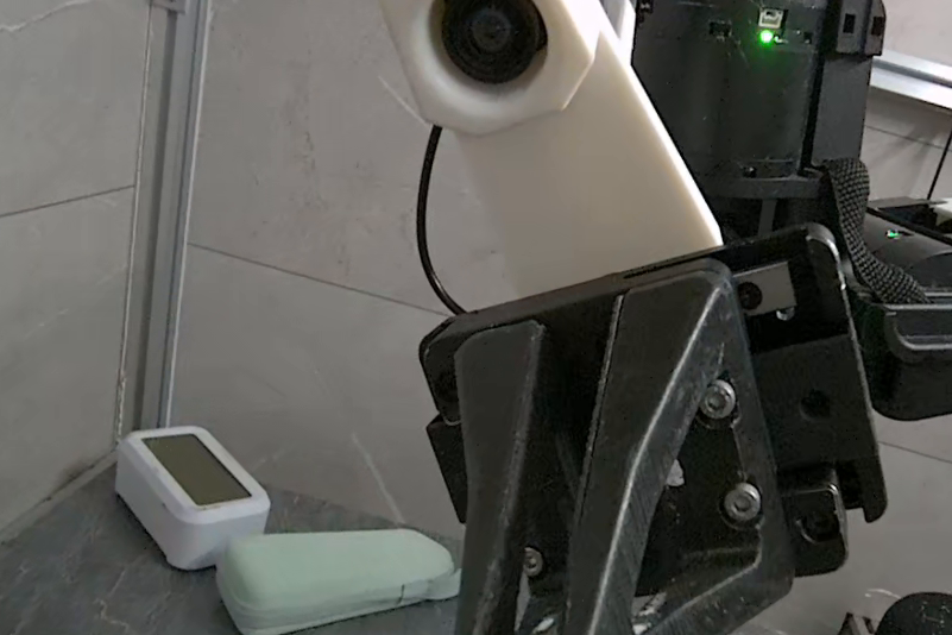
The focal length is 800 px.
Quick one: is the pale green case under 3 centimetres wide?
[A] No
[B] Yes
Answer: A
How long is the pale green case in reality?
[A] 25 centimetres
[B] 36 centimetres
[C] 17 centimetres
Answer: C
